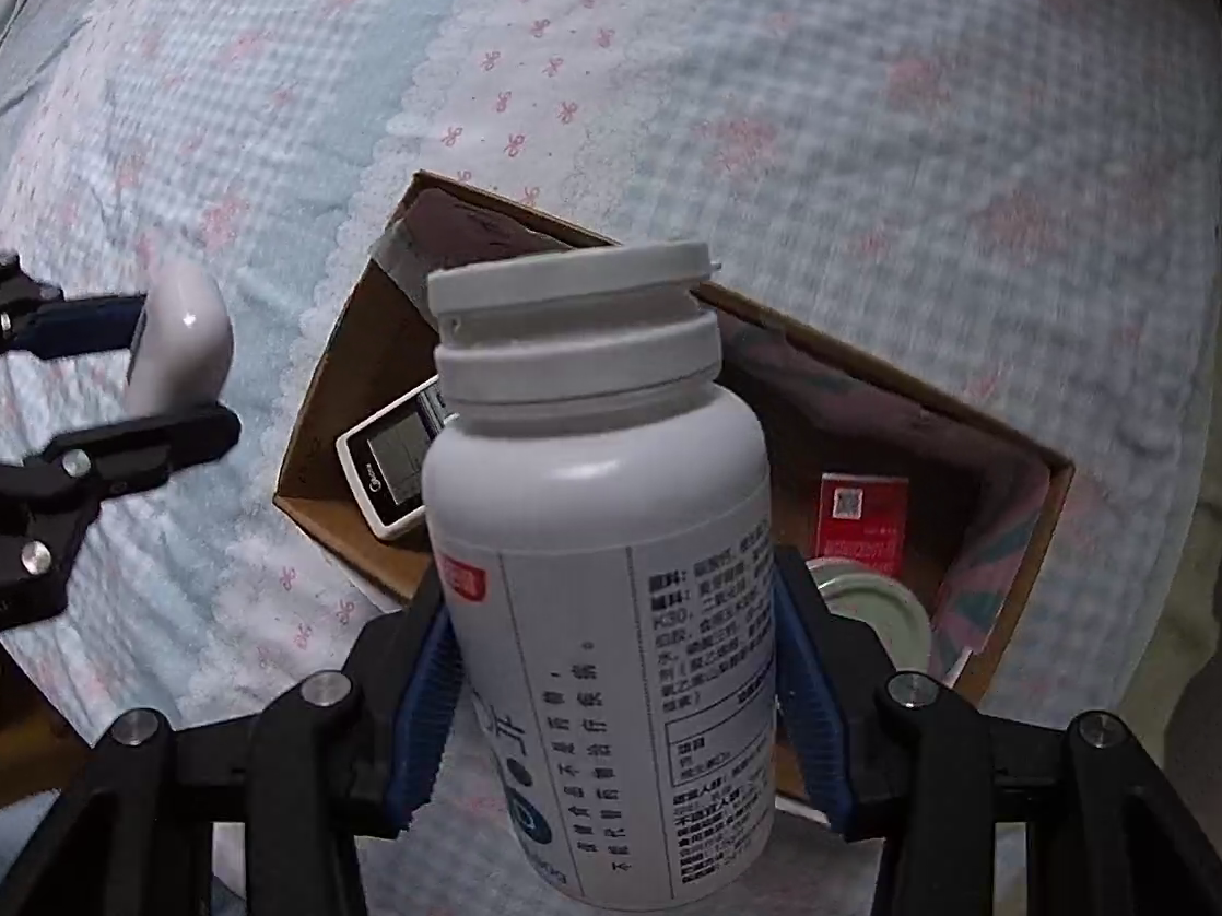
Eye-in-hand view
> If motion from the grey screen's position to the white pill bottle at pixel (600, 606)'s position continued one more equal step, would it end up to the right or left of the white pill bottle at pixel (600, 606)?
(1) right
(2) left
(1) right
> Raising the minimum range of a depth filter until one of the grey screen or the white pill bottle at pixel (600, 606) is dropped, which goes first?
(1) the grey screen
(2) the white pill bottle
(2) the white pill bottle
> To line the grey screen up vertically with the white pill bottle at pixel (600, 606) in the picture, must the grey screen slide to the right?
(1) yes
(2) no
(1) yes
